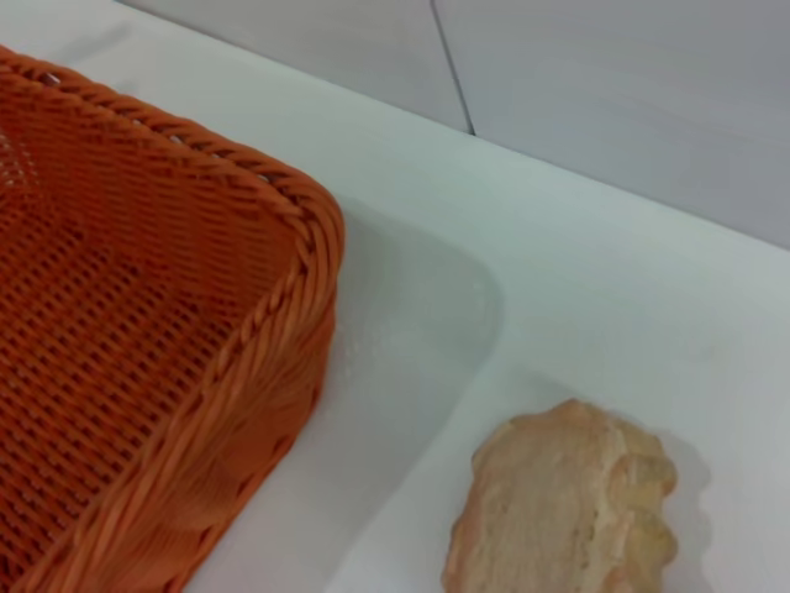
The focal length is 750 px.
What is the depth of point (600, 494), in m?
0.213
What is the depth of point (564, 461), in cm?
22.2
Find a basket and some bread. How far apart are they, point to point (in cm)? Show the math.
Basket: pixel (170, 256), depth ≈ 31.4 cm
Bread: pixel (561, 518), depth ≈ 21.3 cm
Offset in the image plane ≈ 16.3 cm
Depth offset = 31.4 − 21.3 = 10.1 cm
Total distance = √(offset in the image plane² + depth offset²) = √(16.3² + 10.1²) = 19.2 cm
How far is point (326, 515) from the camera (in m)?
0.266
